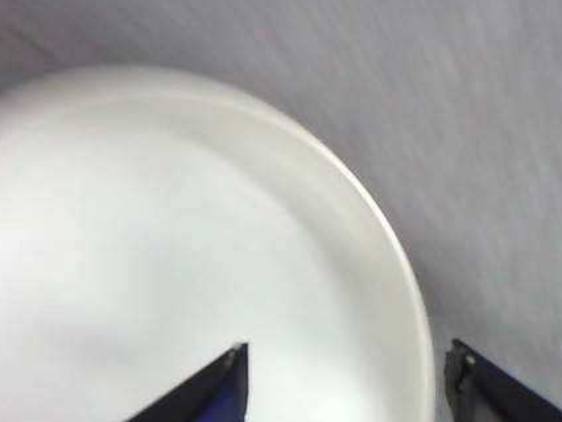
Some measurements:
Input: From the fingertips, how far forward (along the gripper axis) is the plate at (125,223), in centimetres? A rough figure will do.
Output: Along the gripper's pointing direction, the plate at (125,223) lies ahead of the fingertips by 10 centimetres.
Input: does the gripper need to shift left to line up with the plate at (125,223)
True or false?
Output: true
